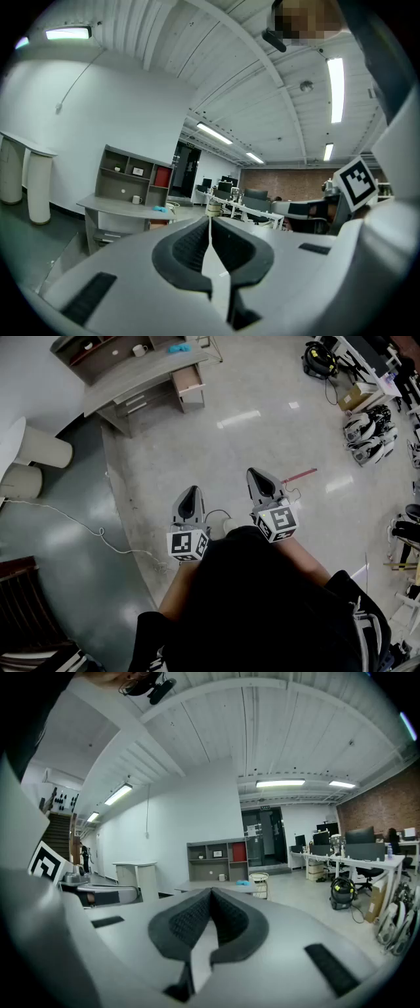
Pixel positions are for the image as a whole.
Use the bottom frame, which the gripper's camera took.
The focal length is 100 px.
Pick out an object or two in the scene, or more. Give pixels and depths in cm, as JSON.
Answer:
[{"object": "desk", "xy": [211, 884], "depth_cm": 130.3}]

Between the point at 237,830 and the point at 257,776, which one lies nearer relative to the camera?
the point at 237,830

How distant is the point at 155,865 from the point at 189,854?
34.78 inches

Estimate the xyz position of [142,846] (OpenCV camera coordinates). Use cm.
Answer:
(-161.9, 16.3, 197.5)

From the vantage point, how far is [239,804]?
4.927ft

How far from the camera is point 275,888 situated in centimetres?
226.6

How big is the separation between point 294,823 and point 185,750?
4.579 meters

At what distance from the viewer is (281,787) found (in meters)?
2.544

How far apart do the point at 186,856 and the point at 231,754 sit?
7.000 ft

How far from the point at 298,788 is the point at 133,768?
4596mm

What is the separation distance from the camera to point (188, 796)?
174.3 centimetres

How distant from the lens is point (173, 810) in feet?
5.940

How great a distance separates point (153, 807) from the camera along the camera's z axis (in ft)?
6.456

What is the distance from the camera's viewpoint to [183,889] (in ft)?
3.753

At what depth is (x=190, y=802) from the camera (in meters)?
1.726

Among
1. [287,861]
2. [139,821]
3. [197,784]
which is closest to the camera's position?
[197,784]

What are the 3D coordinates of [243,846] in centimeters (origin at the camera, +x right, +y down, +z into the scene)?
(44.0, 9.5, 140.9)

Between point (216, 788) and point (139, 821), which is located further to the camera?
point (139, 821)
